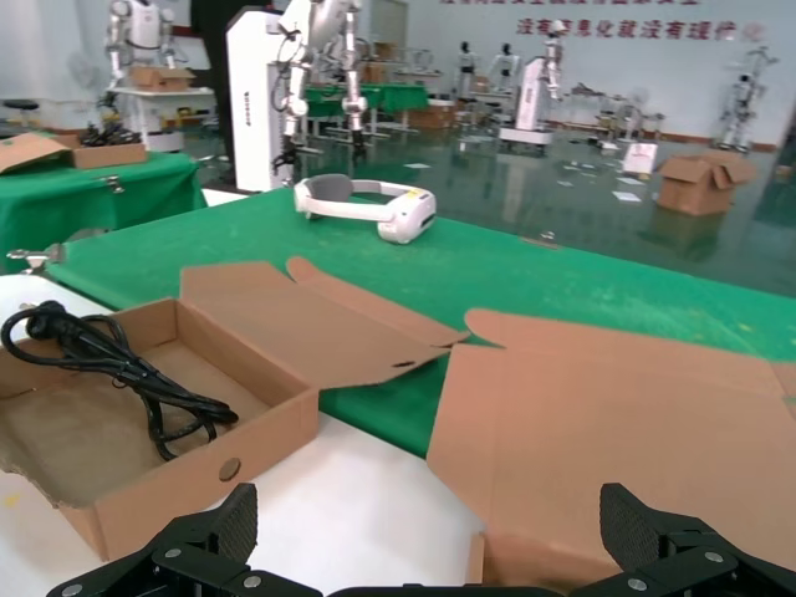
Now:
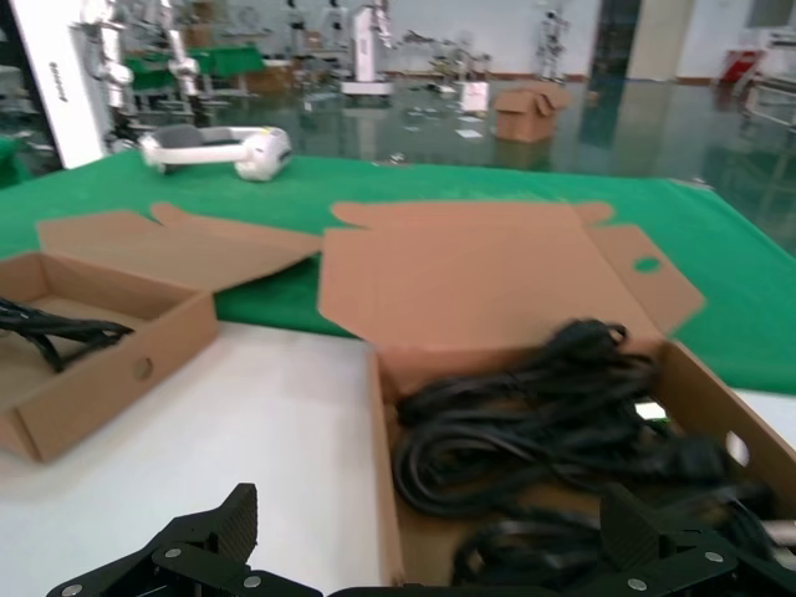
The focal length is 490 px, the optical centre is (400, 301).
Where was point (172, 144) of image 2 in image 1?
[322, 195]
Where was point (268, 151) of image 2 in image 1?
[412, 216]
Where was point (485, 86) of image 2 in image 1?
[653, 148]
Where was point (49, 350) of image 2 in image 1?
[156, 420]
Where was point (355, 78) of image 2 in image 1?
[514, 125]
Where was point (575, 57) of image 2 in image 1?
[767, 125]
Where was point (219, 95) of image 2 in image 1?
[382, 127]
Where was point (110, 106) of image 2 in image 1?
[284, 134]
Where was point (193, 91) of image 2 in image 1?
[358, 126]
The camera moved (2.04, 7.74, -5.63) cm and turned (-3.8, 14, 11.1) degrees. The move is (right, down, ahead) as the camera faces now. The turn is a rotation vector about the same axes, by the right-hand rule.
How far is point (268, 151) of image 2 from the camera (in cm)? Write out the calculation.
Same point in image 1: (412, 216)
Lens distortion: small
Corrected for the turn = (412, 216) rotated by (3.8, -14, -11.1) degrees = (270, 190)
Shift in y = 190 - 151 = 39 px
Pixels from centre = 190 - 301 = -111 px
Depth = (focal length * move down - pixels from centre * move ahead) / shift = (490 * 7.74 - (-111) * (-5.63)) / 39 = (3792.6 - 624.93) / 39 = 3167.67 / 39 = 81.2 cm
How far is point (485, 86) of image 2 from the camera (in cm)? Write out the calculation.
Same point in image 1: (653, 148)
Lens distortion: small
Corrected for the turn = (653, 148) rotated by (3.8, -14, -11.1) degrees = (487, 93)
Shift in y = 93 - 86 = 7 px, too small to triangulate
Depth by eye: about 403.7 cm
